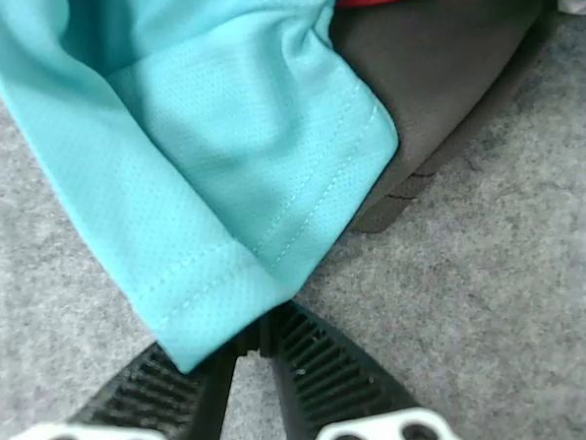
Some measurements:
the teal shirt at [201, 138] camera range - 0.119 metres
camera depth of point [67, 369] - 0.133 metres
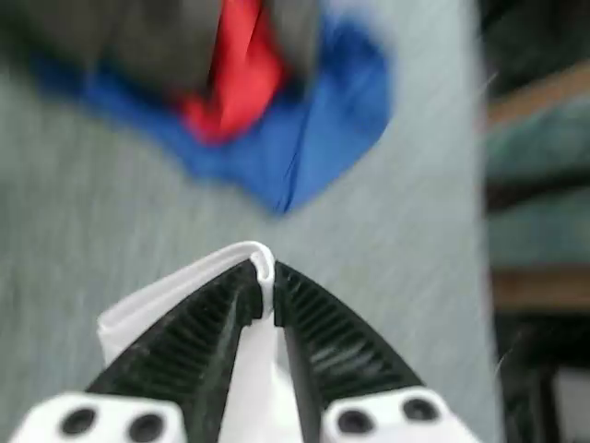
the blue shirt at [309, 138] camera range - 0.360 metres
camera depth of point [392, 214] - 0.406 metres
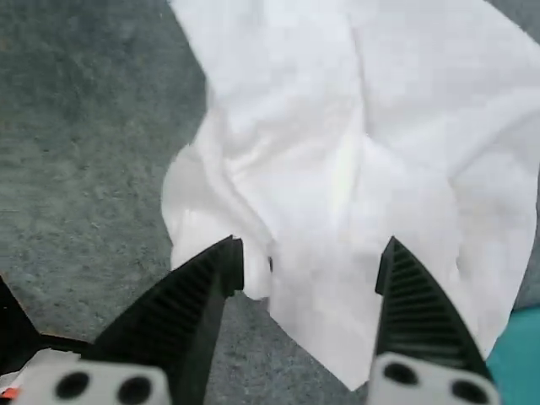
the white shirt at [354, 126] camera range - 0.195 metres
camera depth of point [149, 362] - 0.082 metres
